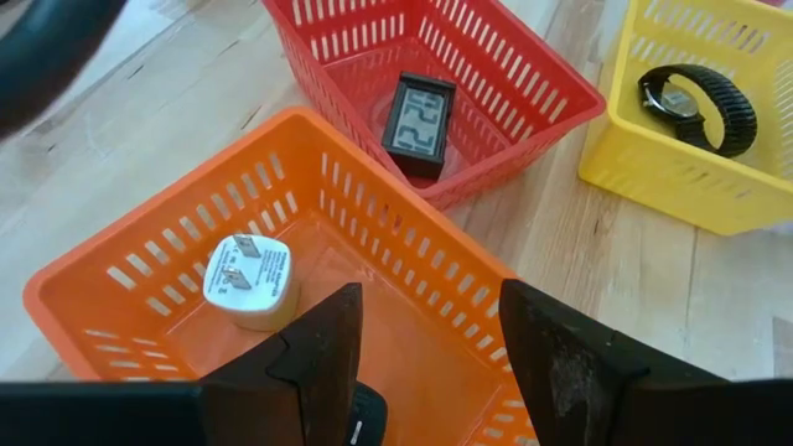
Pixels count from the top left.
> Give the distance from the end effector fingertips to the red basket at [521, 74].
6.2 in
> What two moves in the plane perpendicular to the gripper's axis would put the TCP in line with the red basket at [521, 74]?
2.2 in right, 2.3 in up
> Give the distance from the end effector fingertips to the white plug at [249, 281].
3.1 in
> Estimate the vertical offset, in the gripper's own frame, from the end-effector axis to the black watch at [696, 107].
1.6 in up
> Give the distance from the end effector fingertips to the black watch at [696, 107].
10.0 in
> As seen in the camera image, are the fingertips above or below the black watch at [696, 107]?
below
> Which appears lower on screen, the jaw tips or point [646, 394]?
point [646, 394]
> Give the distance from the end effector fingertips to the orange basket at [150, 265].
4.3 in
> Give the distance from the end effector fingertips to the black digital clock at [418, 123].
5.5 in
